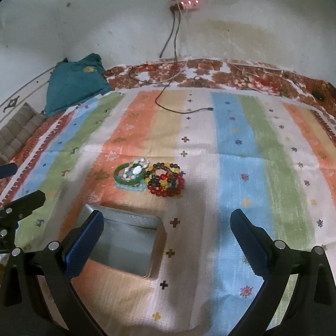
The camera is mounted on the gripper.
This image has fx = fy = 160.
The 3D distance between the teal cushion near (73, 82) and the empty metal tin near (128, 248) comes to 91.0cm.
The extra depth of the teal cushion near (73, 82) over the empty metal tin near (128, 248) is 45.5cm.
Comparing how far the point at (280, 77) and the point at (243, 159) are from the camera, the farther is the point at (280, 77).
Of the pair the striped mat near (248, 160) and the point at (219, 74), the one farther out is the point at (219, 74).
